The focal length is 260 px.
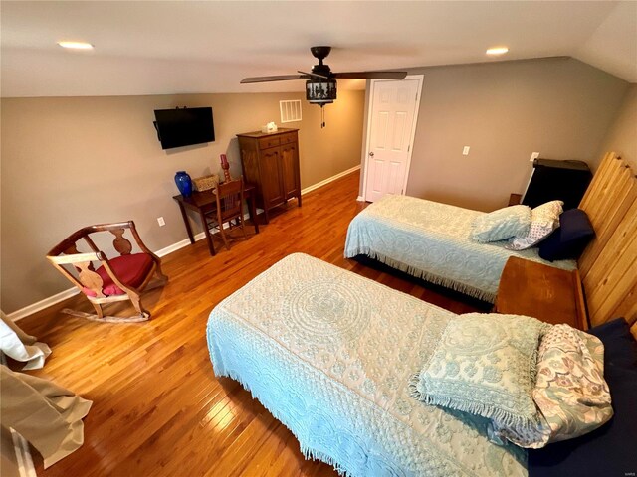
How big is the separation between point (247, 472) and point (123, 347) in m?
1.42

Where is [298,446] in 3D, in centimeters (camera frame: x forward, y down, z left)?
(150, 121, 12)

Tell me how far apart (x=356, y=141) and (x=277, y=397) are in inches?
229

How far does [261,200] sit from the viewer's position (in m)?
3.89

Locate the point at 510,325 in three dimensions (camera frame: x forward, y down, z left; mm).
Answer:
(1142, 384, -845)

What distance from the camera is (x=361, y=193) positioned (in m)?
4.64

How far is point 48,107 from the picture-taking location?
2.17 m

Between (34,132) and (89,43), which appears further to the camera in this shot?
(34,132)

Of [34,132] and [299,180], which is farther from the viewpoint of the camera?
[299,180]

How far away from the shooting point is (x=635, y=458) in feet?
2.33

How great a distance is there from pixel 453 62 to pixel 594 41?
4.63ft

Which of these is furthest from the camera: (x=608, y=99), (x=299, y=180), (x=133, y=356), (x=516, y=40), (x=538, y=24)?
(x=299, y=180)

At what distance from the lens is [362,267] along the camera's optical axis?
9.82ft

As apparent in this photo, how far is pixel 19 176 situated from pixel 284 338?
2.64 metres

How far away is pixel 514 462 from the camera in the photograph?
2.98 ft

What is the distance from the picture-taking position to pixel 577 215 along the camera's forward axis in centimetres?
194

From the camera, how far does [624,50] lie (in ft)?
5.10

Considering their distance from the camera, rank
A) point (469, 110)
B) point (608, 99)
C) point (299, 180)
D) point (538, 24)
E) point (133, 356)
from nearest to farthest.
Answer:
1. point (538, 24)
2. point (133, 356)
3. point (608, 99)
4. point (469, 110)
5. point (299, 180)

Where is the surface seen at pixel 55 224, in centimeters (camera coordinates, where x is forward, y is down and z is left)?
(241, -13, 245)

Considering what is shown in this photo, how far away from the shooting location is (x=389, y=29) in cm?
135

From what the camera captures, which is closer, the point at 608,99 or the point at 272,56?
the point at 272,56

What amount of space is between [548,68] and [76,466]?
4.98 meters

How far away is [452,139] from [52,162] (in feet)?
14.3
